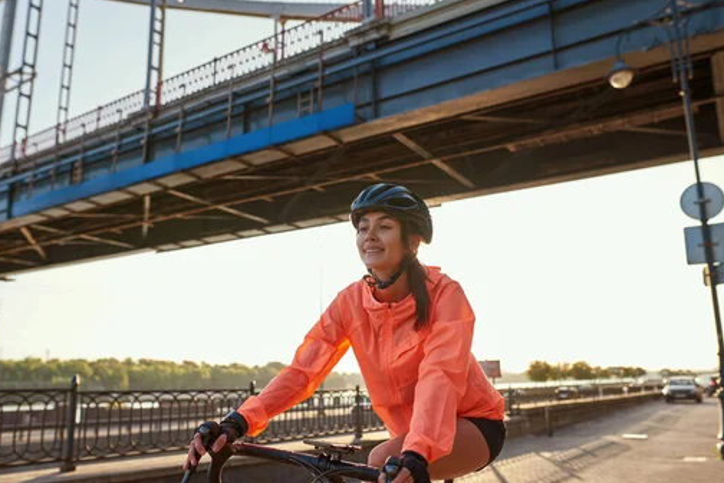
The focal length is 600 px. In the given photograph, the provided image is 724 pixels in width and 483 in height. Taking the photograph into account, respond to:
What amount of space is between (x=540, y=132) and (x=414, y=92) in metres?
3.24

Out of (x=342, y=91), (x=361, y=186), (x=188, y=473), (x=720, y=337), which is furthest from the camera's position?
(x=361, y=186)

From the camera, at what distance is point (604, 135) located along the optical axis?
52.5ft

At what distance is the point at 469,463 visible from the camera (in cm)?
216

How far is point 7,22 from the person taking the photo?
43071 mm

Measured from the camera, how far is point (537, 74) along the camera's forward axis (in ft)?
40.7

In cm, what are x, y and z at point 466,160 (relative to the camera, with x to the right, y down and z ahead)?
(298, -232, 1741)

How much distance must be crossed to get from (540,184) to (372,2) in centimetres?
677

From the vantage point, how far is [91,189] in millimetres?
19736

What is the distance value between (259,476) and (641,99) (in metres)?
11.5

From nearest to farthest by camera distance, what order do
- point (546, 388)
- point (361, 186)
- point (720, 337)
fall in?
1. point (720, 337)
2. point (361, 186)
3. point (546, 388)

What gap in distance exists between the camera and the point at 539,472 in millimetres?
10507

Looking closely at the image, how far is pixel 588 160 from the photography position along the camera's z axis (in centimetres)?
1602

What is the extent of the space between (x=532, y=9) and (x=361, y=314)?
12.0 metres

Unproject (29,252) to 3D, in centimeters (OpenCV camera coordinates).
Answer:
(-1696, 55, 3023)

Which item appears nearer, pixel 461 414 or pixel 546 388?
pixel 461 414

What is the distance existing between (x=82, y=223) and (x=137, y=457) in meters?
17.9

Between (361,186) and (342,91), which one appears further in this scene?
(361,186)

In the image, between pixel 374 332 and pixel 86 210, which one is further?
pixel 86 210

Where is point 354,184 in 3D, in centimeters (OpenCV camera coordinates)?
(-26, -185, 1971)

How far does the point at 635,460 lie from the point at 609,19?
854cm

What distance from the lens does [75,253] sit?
28517 millimetres

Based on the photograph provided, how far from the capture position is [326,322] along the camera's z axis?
2.48 m
